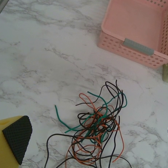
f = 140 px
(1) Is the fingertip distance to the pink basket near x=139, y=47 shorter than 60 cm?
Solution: Yes.
